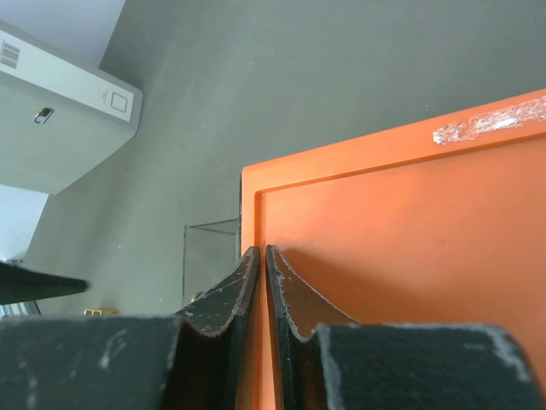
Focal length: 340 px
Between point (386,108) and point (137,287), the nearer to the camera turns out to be point (386,108).
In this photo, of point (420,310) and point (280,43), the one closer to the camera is point (420,310).
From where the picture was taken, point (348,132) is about 0.285 m away.
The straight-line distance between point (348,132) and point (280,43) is 0.137 m.
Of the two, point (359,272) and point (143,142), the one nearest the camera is point (359,272).
